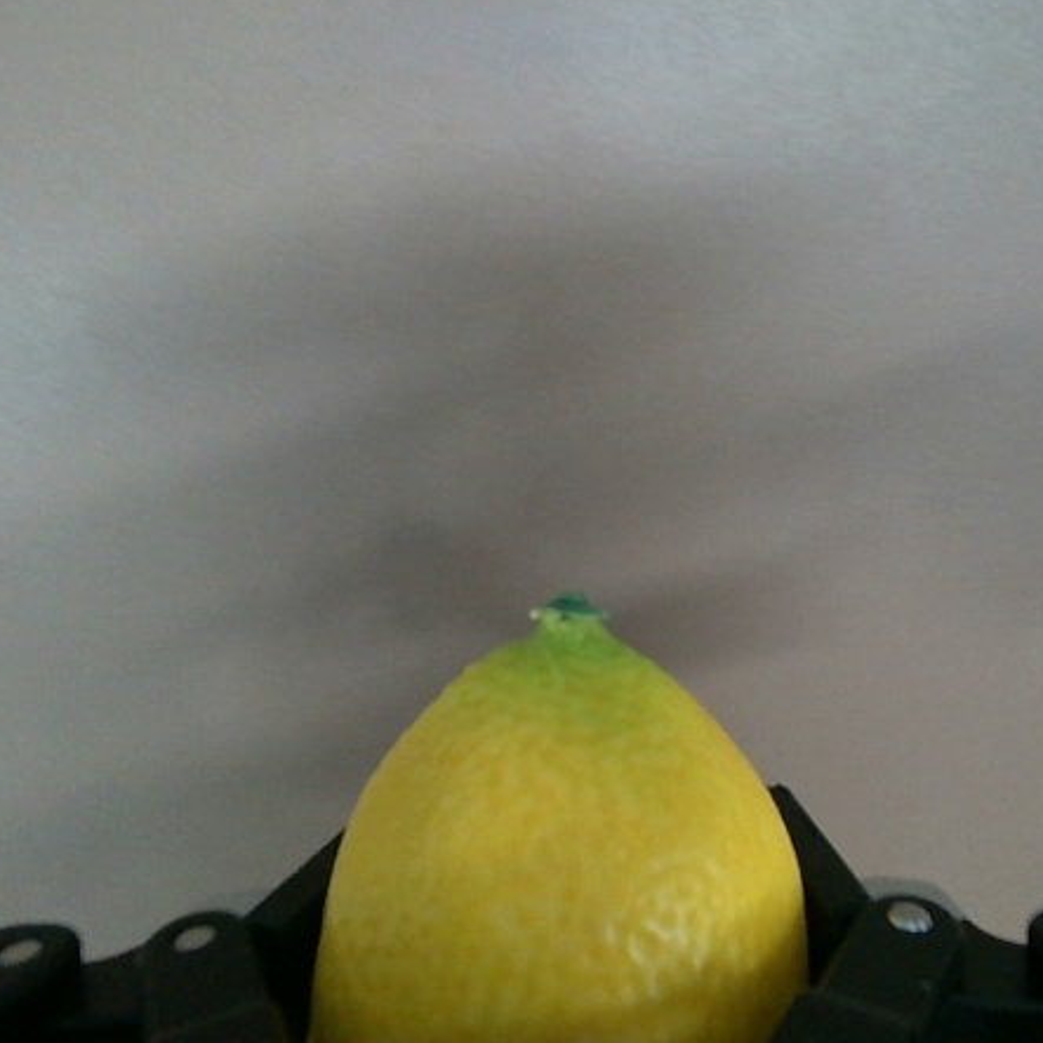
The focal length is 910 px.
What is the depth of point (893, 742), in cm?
26.6
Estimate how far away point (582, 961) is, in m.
0.105
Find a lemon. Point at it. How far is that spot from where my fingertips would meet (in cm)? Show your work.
Where the fingertips would meet: pixel (586, 813), depth ≈ 16.4 cm
Lemon: pixel (563, 867), depth ≈ 10.9 cm
Forward = object depth - fingertip depth = 10.9 - 16.4 = -5.5 cm
Right of the fingertips ≈ 0.1 cm
Down from the fingertips ≈ -1.3 cm
Distance = √(forward² + right² + down²) = √((-5.5)² + 0.1² + (-1.3)²) = 5.7 cm
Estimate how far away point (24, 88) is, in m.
0.208
